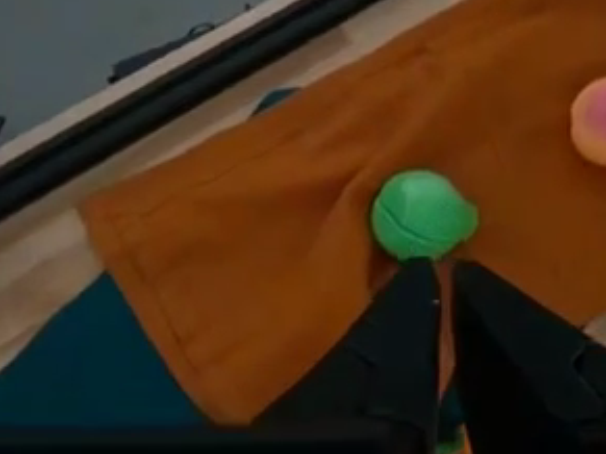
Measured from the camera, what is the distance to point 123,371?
36.6 centimetres

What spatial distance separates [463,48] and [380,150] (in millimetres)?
95

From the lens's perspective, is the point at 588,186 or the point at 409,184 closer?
the point at 409,184

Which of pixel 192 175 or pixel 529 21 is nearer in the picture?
pixel 192 175

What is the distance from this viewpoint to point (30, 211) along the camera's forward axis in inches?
15.67

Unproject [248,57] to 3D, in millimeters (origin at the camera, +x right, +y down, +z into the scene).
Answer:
(-32, -105, 416)

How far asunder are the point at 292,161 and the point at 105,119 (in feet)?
0.36

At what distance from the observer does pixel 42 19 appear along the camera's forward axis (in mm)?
1411

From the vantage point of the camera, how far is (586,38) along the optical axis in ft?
1.38

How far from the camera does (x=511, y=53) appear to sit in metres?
0.41

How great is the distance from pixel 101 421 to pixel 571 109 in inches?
12.66

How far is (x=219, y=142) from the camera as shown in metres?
0.40

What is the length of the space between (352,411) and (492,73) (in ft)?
1.22

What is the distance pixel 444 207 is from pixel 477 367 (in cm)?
27.1

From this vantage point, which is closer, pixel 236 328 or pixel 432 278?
pixel 432 278

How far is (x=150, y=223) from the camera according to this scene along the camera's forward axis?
38.5 centimetres

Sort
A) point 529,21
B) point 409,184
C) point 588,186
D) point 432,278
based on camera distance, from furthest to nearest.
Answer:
1. point 529,21
2. point 588,186
3. point 409,184
4. point 432,278

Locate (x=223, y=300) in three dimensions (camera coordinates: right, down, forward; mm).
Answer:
(-41, 39, 374)

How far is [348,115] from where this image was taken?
40.5cm

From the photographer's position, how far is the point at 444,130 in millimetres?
386

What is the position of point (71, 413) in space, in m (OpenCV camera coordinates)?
(-0.114, 0.093, 0.361)

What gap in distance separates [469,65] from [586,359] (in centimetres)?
35.1

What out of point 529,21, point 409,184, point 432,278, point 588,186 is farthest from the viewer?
point 529,21
